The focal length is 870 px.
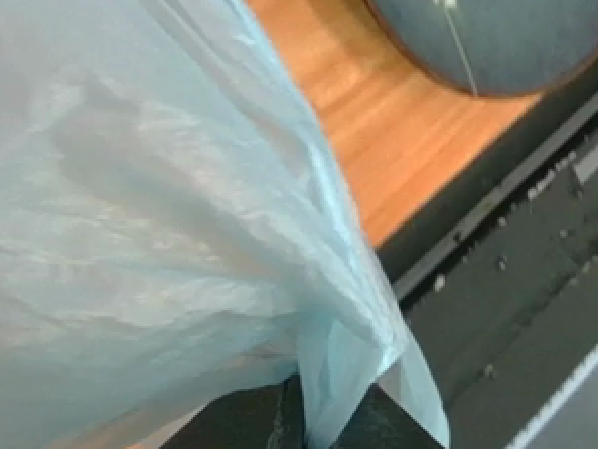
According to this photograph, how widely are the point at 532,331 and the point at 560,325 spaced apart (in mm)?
23

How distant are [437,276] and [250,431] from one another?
330mm

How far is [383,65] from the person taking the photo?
369 millimetres

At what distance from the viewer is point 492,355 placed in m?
0.44

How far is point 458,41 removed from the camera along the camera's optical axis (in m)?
0.37

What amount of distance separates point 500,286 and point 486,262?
18 millimetres

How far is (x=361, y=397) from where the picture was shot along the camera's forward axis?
0.10 metres

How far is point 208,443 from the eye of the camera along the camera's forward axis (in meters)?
0.09

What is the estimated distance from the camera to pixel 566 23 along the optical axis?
403mm

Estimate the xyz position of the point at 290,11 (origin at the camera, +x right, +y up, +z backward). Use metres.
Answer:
(-0.003, 0.083, -0.336)

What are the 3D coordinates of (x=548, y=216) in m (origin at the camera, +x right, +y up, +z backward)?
(0.131, 0.004, -0.452)

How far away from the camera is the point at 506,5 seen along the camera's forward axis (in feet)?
1.27

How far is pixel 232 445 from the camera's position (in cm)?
8.9

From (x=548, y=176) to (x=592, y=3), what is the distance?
8.9 cm
